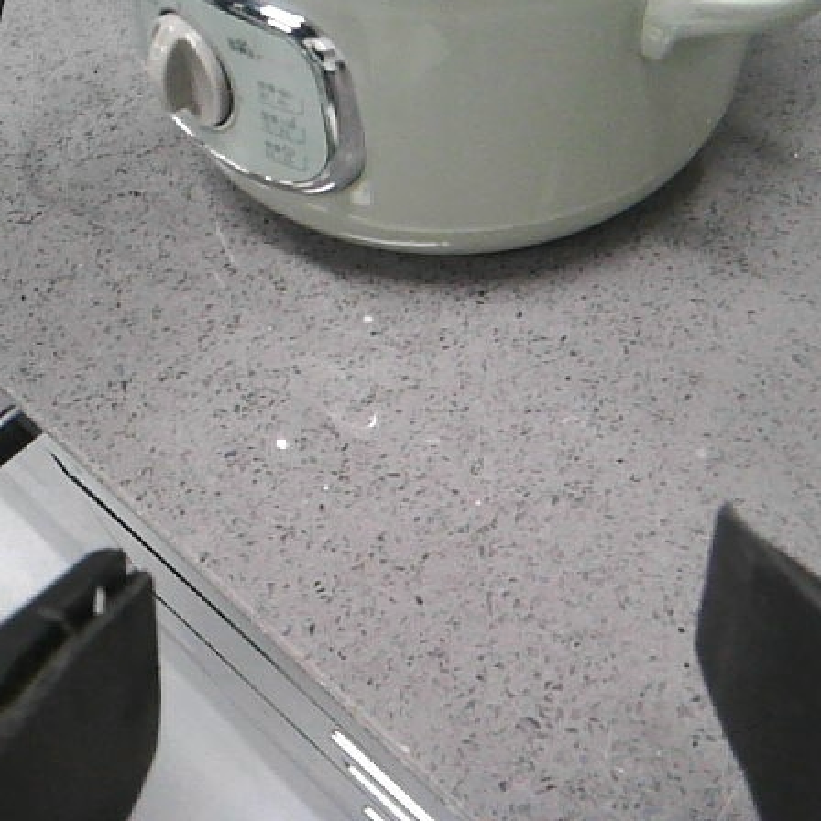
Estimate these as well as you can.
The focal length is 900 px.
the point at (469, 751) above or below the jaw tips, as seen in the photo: below
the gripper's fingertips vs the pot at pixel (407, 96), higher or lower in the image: lower
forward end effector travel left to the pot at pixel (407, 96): 193 millimeters
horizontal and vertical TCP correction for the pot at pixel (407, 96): left: 3 millimeters; up: 49 millimeters
